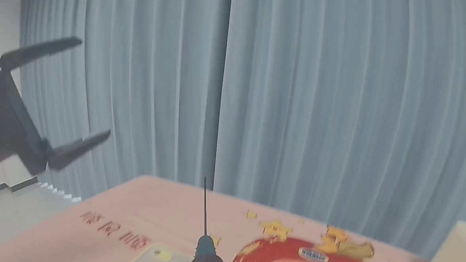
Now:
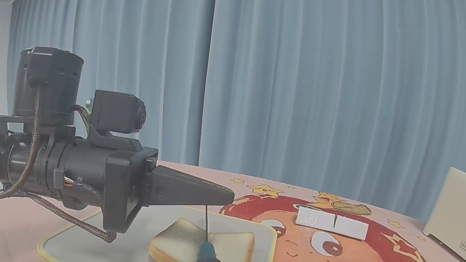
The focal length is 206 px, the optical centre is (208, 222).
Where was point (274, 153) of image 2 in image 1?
[289, 165]
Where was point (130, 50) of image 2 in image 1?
[144, 53]
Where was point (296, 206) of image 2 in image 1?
[301, 252]
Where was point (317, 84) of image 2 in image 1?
[336, 96]
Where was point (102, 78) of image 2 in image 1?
[116, 81]
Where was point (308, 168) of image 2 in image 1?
[322, 181]
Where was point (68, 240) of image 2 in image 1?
out of view
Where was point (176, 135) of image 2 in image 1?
[192, 143]
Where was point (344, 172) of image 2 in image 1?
[358, 187]
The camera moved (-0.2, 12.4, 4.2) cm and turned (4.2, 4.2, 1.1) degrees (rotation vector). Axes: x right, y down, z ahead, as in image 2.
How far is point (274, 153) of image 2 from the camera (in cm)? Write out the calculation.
Match in image 1: (289, 165)
Lens distortion: small
Corrected for the turn = (289, 165) rotated by (-4.2, -4.2, -1.1) degrees = (270, 181)
Disparity in y = 181 - 153 = 28 px
Pixels from centre = 181 - 222 = -41 px
Depth = (focal length · move down - pixels from centre · move ahead) / disparity = (206 · 12.4 - (-41) · 4.2) / 28 = (2554.4 - (-172.2)) / 28 = 2726.6 / 28 = 97.4 cm
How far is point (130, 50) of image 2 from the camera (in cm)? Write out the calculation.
Match in image 1: (144, 53)
Lens distortion: too large to triangulate
Depth by eye ≈ 102.4 cm
